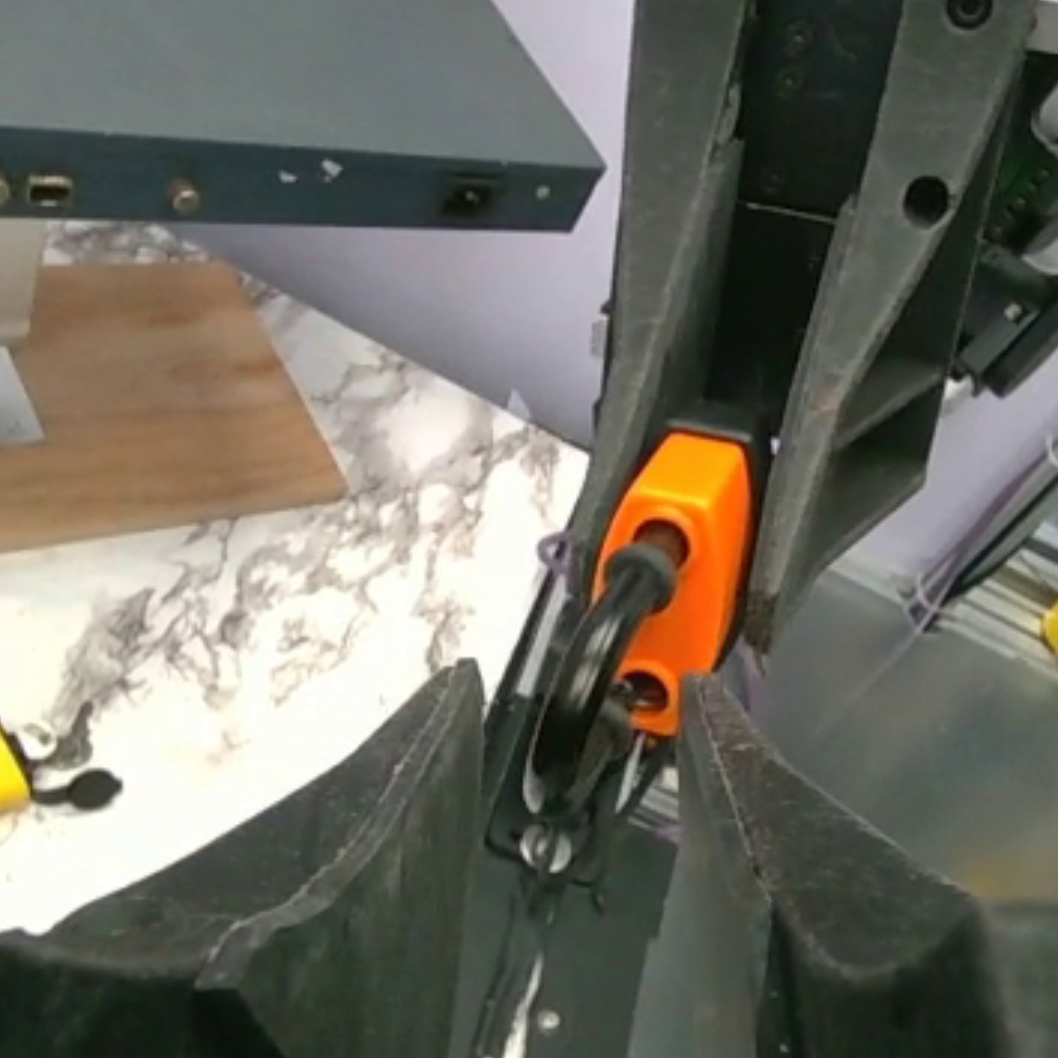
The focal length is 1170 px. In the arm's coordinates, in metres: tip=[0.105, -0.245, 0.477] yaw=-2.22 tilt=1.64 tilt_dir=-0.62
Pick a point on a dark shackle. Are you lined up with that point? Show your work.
Dark shackle: pixel (590, 673)
Spot straight below the gripper: (579, 700)
Error right in the picture ≈ 0.002 m
Error up in the picture ≈ 0.004 m
Picture right, in the arm's axes = (cos(yaw), sin(yaw)) = (cos(-2.22), sin(-2.22)) = (-0.605, -0.797)
Picture up, in the arm's axes = (-sin(yaw), cos(yaw)) = (0.797, -0.605)
Move = error right × picture right + error up × picture up = 0.002 × (-0.605, -0.797) + 0.004 × (0.797, -0.605) = (0.002, -0.004) m
Goal = tip + move = (0.105, -0.245) + (0.002, -0.004) = (0.107, -0.249) m
Length of the move = √(0.002² + (-0.004)²) = 0.004 m
Lined up (within 0.02 m)? 0.004 < 0.02, so yes
